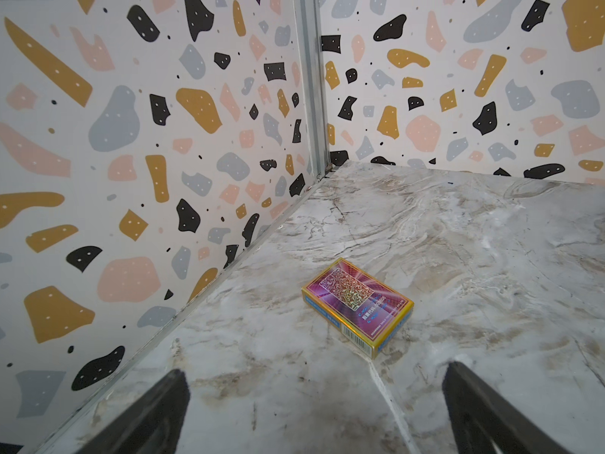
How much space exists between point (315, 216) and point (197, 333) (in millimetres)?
217

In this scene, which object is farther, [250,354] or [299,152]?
[299,152]

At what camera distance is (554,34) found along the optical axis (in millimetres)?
319

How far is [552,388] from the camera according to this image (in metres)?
0.169

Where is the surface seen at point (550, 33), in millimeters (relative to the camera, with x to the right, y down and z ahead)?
(315, -229, 320)

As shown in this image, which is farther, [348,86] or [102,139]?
[348,86]

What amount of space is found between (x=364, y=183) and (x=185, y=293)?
0.331 m

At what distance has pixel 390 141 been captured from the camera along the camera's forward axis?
488 millimetres

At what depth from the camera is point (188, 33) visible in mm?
302

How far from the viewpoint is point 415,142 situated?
0.464 meters

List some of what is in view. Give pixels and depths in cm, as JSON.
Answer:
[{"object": "purple patterned card box", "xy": [357, 305], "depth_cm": 22.6}]

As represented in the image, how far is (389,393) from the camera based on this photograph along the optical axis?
18.3 centimetres

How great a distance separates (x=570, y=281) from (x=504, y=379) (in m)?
0.135

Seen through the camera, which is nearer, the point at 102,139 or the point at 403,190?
the point at 102,139

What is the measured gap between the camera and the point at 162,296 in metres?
0.323

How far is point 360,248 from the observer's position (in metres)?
0.316

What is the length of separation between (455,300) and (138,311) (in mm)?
346

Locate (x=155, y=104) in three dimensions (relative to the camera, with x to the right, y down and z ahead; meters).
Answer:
(-0.158, -0.124, 0.285)
